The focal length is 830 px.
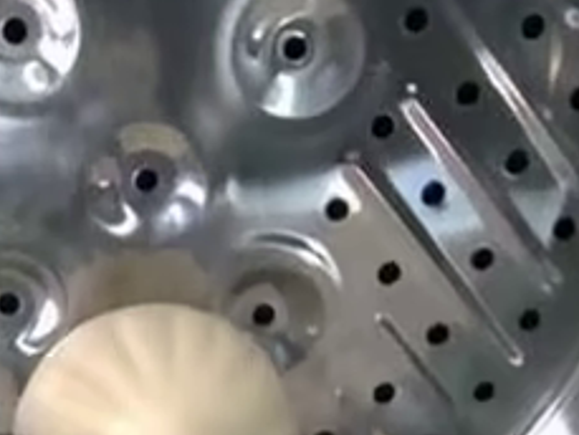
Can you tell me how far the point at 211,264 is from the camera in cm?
23.1

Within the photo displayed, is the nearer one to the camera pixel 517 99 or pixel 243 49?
pixel 243 49

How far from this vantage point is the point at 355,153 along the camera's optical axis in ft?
0.764

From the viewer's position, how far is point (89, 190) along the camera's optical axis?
218mm

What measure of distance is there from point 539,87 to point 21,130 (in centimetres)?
13.9

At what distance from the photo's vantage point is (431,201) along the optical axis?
0.242m

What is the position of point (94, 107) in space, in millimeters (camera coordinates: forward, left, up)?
(213, 51, 29)

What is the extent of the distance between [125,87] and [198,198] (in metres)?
0.036

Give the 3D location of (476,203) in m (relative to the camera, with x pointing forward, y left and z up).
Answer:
(0.245, -0.050, 0.003)

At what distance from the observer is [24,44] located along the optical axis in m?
0.204

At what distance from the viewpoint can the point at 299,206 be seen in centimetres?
23.3

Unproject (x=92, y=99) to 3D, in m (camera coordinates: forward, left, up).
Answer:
(0.212, 0.052, 0.031)

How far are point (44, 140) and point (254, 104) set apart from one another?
2.21 inches

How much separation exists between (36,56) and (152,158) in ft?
0.132

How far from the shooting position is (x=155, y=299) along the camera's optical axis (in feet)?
0.750

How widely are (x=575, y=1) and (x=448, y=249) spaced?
72mm

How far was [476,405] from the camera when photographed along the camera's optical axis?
25.9cm

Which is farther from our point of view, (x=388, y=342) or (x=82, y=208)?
(x=388, y=342)

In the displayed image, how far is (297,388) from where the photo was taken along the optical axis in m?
0.246

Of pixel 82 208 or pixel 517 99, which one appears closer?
pixel 82 208

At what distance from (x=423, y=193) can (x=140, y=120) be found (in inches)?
3.18
